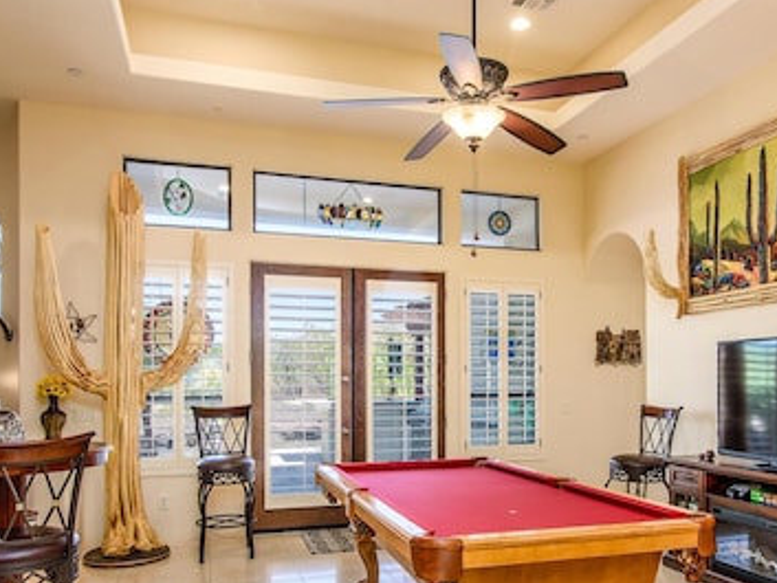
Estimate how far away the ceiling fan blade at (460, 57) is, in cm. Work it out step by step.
Endpoints: (456, 34), (476, 88)
Real size ≈ 28.5 cm
Apparent size = √((476 - 456)² + (88 - 34)²) = 58 px
Focal length ≈ 740 px
Depth = focal length · real size / apparent size = 740 · 28.5 / 58 = 363.6 cm
